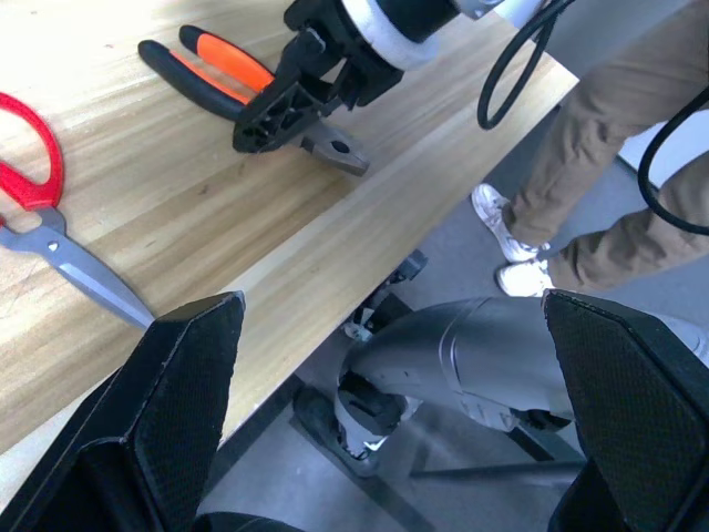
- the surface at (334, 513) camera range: 0.804m
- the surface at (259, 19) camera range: 0.340m
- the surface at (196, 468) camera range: 0.075m
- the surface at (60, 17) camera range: 0.274m
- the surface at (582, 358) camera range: 0.088m
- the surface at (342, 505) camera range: 0.815m
